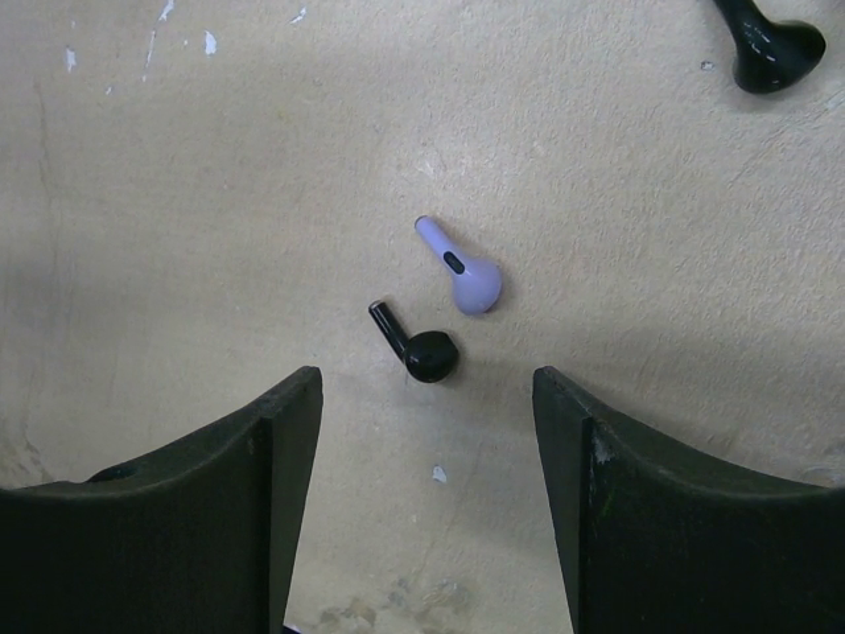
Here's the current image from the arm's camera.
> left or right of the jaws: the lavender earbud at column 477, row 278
right
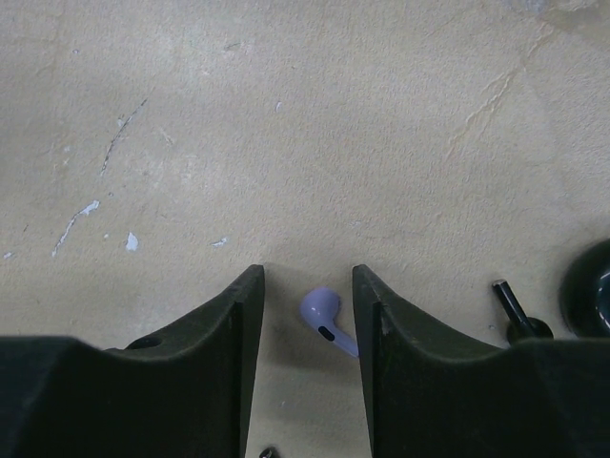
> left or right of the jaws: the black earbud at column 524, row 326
right
